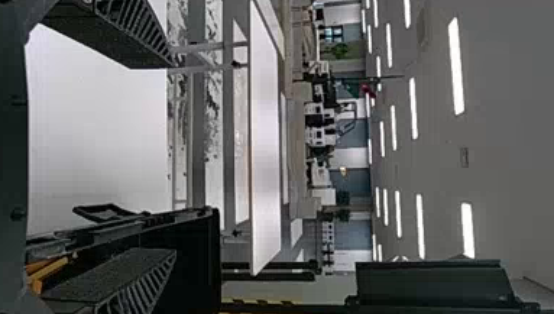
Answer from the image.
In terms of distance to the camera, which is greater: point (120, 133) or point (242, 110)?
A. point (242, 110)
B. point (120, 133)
A

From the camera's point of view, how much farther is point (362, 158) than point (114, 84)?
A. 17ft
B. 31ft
B

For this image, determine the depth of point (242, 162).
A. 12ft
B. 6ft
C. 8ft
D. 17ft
A

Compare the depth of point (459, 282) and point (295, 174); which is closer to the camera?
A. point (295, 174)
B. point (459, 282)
B

